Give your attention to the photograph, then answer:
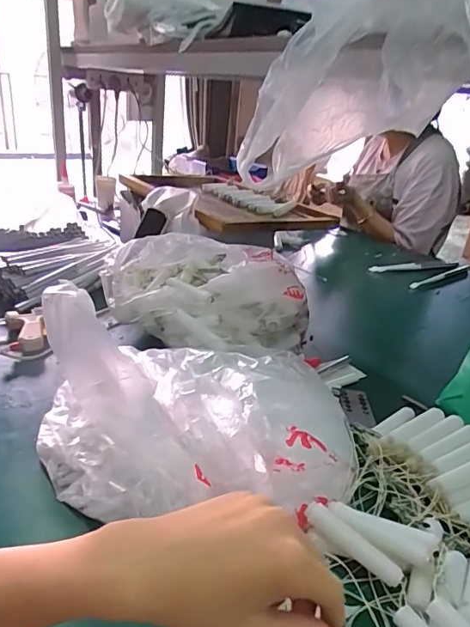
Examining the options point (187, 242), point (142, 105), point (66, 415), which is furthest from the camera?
point (142, 105)

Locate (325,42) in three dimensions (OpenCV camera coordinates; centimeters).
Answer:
(8.7, -26.4, 50.5)

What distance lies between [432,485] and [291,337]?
31.3 centimetres

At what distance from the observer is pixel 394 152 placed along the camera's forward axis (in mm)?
1444

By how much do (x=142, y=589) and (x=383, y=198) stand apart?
4.576 ft

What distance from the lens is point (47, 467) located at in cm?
47.9

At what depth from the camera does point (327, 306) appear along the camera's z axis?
3.540ft

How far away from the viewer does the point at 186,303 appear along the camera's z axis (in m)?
0.686

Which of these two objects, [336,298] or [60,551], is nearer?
[60,551]

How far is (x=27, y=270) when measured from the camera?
87.0cm

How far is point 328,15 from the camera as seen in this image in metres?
0.494

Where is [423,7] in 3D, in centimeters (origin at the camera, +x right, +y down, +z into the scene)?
(15.5, -25.3, 43.5)

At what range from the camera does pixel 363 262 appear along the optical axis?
1.223 meters

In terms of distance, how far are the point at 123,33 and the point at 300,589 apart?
97.1cm

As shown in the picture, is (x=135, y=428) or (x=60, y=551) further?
(x=135, y=428)

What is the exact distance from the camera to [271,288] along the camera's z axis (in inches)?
26.78

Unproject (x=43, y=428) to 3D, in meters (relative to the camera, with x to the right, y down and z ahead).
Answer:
(-0.214, 0.128, 0.521)

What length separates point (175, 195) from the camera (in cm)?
98.5

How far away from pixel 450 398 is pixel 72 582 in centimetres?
54.2

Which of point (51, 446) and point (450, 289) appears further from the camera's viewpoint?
point (450, 289)

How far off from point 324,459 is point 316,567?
0.237m

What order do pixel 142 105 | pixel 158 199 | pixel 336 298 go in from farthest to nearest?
pixel 142 105 > pixel 336 298 > pixel 158 199

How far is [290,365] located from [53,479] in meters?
0.289
